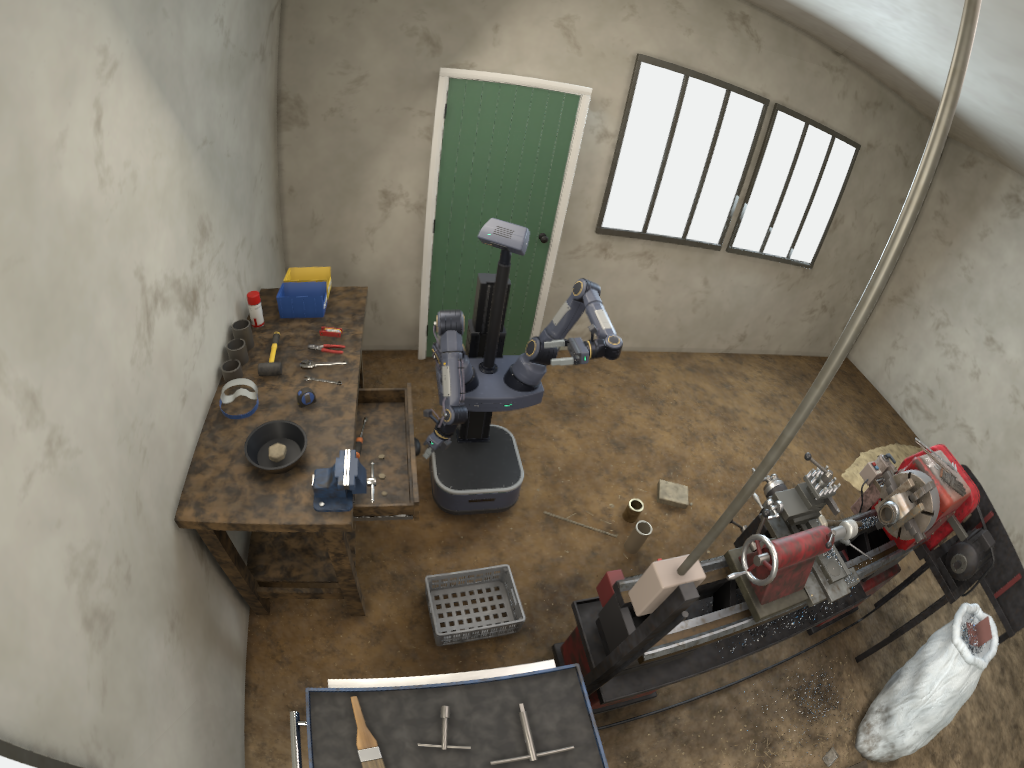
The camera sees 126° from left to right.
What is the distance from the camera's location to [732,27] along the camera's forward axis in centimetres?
224.1

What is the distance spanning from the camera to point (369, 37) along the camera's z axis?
6.659 feet

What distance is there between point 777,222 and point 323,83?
139.54 inches

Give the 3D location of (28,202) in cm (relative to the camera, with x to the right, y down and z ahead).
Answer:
(-93.8, -35.2, 50.3)

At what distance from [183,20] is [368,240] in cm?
198.7

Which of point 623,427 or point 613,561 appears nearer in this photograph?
point 613,561

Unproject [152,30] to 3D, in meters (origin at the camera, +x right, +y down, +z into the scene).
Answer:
(-1.012, -0.995, 0.760)

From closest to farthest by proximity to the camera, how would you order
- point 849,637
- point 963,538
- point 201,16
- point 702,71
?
point 201,16
point 963,538
point 849,637
point 702,71

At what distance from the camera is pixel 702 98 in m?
2.577

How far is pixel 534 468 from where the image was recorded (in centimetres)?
280.0

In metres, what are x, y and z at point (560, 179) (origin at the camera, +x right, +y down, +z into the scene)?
(0.307, -1.293, 2.752)

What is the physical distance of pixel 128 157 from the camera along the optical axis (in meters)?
0.848

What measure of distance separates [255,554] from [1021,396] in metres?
5.991

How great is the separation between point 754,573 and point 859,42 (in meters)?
3.245

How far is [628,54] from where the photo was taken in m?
2.340

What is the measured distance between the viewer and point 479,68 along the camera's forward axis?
7.499 ft

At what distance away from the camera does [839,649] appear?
196.0cm

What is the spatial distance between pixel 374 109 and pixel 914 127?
4.778m

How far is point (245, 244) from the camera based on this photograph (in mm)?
1982

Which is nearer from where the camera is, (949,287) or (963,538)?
(963,538)

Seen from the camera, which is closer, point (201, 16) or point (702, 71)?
point (201, 16)

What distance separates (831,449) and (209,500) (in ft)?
14.099

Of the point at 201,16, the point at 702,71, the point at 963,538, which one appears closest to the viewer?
the point at 201,16
